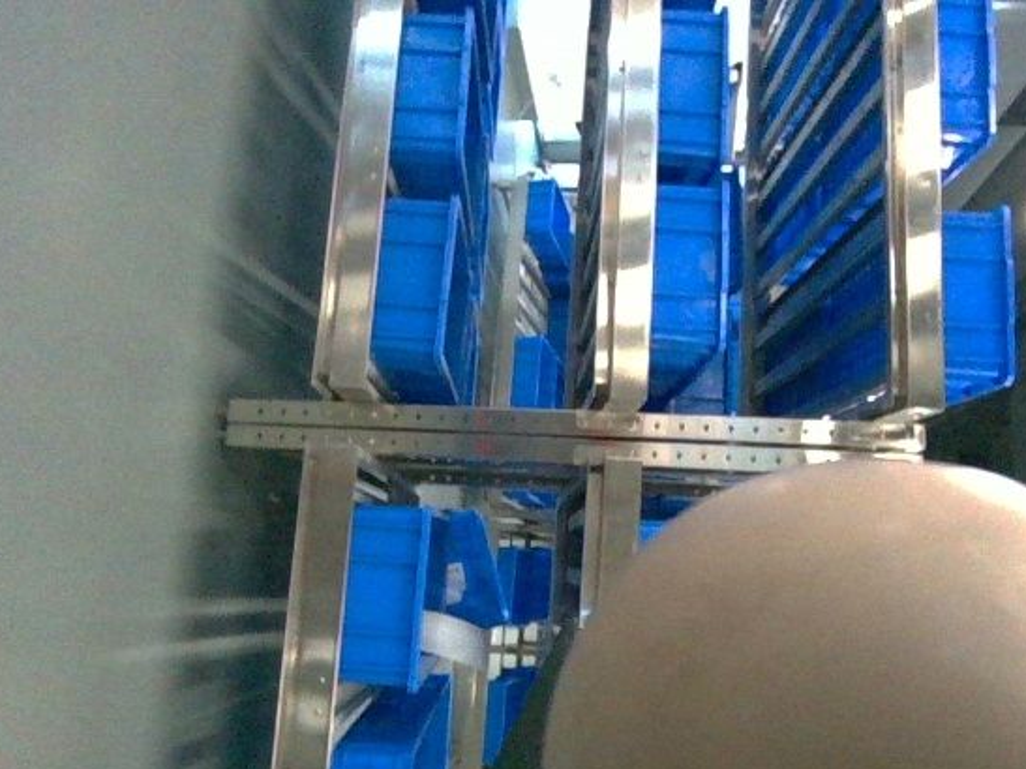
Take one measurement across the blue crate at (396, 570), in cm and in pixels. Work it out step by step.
True size: about 32.9 cm
Endpoints: (385, 685), (403, 508)
Size in the image = sqrt((403 - 385)^2 + (685 - 508)^2) = 178 px
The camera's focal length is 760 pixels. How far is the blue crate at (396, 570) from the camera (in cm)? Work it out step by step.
Distance = focal length * true size / size in the image = 760 * 32.9 / 178 = 140.5 cm
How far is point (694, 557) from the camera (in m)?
0.078
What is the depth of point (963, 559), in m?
0.070
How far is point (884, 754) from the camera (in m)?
0.063
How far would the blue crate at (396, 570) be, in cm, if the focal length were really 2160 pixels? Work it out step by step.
Distance = focal length * true size / size in the image = 2160 * 32.9 / 178 = 399.2 cm
